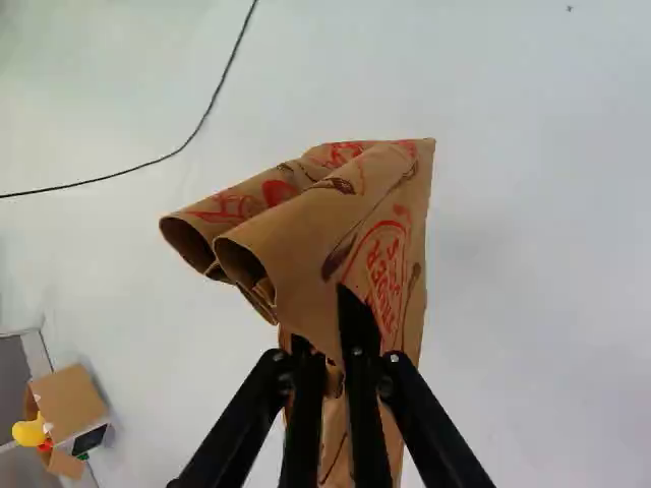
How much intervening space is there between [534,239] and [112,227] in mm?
2036

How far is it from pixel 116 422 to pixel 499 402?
2.078 metres

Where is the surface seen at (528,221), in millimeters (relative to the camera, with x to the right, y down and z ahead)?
(474, -81, 590)

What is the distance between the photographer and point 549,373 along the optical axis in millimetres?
570

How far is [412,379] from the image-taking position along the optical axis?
11.2 centimetres

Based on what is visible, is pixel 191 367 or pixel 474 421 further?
pixel 191 367

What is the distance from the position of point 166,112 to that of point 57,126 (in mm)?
1510

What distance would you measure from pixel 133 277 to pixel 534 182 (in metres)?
1.823

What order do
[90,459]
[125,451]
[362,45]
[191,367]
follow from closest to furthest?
[362,45], [191,367], [125,451], [90,459]

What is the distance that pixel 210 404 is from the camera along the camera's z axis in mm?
1103

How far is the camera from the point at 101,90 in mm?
1542

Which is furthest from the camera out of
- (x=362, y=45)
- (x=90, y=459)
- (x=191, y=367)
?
(x=90, y=459)

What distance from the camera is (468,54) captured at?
649 mm

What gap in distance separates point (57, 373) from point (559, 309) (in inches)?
97.45

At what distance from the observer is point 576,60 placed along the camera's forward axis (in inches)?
21.46

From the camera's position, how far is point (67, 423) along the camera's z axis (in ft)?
4.199

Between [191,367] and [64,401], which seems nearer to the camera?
[191,367]

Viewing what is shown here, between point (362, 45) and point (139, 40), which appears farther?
point (139, 40)

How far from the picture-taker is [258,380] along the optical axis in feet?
0.369

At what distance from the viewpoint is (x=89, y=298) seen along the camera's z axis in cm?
160.6

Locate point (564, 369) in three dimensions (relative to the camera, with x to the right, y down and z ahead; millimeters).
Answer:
(539, 272, 557)

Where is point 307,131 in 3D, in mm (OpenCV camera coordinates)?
(-98, -439, 873)

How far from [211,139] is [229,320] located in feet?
2.650
